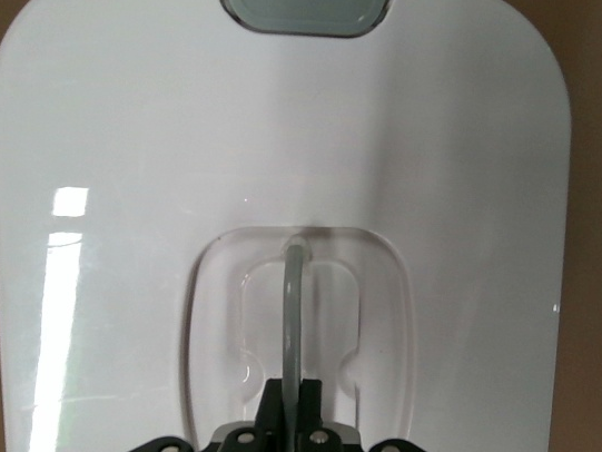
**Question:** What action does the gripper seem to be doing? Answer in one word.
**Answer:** Grasping

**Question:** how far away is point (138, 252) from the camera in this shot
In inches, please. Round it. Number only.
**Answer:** 9

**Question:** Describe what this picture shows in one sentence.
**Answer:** A black gripper is at a thin grey-green strip in the recessed part of a glossy white panel with rounded corners, which looks like a lid and has a grey-green piece at its top edge.

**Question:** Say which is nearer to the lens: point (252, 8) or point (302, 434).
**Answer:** point (302, 434)

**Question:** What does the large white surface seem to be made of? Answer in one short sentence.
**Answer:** It seems to be made of smooth, glossy plastic.

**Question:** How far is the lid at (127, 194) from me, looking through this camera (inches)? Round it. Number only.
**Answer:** 9

